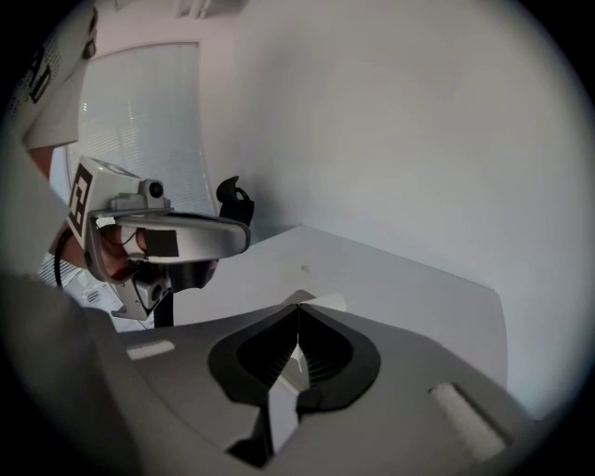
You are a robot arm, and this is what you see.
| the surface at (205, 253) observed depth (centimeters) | 9.1 |
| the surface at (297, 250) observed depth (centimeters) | 51.1 |
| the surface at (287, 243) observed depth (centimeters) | 56.5 |
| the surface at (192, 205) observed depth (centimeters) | 96.0 |
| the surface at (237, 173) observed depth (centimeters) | 101.6 |
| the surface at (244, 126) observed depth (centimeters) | 73.9 |
